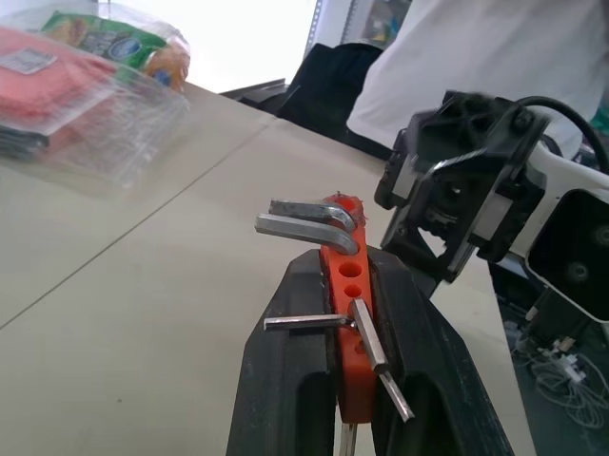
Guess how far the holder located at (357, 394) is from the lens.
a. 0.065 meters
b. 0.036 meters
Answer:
a
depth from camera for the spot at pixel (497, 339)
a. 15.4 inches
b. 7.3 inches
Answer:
a
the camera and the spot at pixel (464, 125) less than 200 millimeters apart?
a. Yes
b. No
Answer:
a
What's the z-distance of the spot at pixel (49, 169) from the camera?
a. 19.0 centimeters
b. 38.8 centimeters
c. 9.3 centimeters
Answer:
b
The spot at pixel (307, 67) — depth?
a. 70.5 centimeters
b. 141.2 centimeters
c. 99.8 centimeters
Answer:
c
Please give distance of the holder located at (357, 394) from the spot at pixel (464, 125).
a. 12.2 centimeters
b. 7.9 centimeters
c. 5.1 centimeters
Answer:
a
